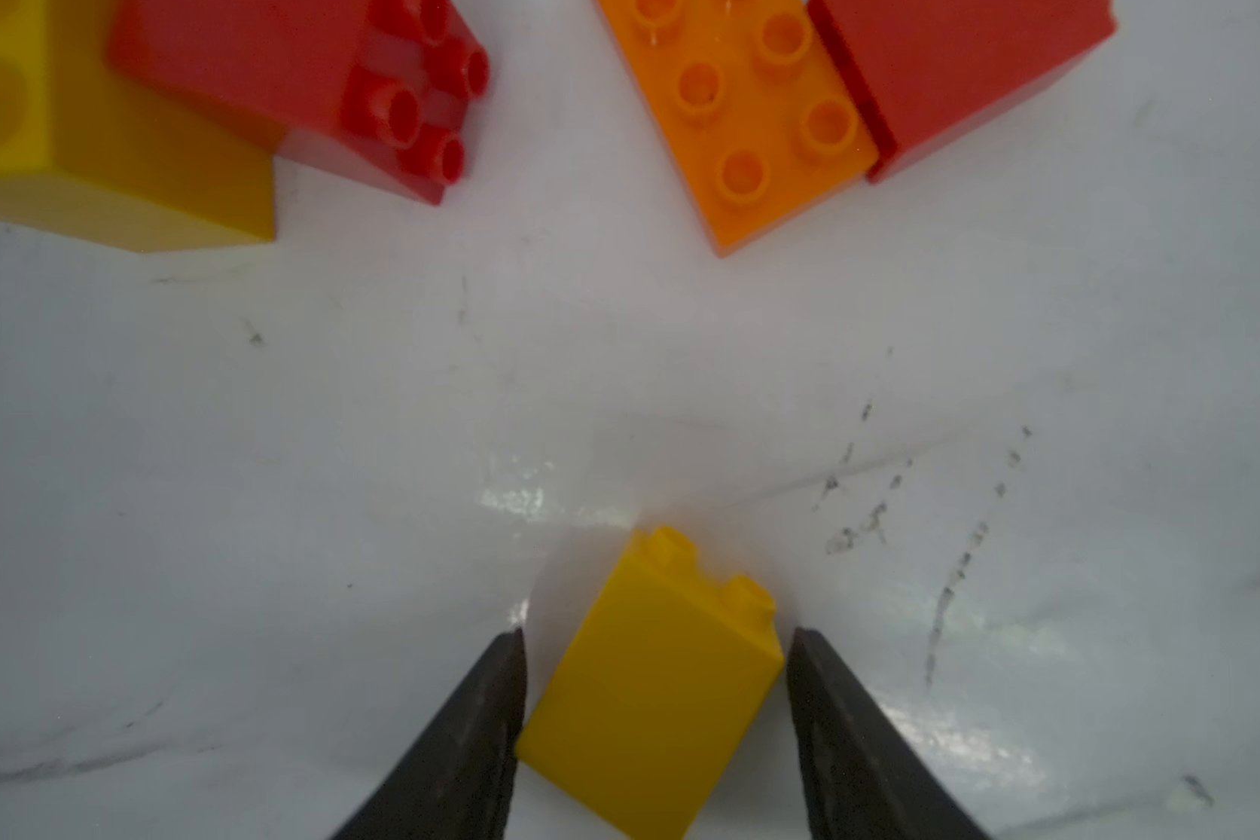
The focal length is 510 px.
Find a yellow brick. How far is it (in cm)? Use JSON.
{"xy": [668, 672], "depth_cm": 8.2}
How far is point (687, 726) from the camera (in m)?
0.08
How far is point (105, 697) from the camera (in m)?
0.11
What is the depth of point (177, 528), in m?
0.11
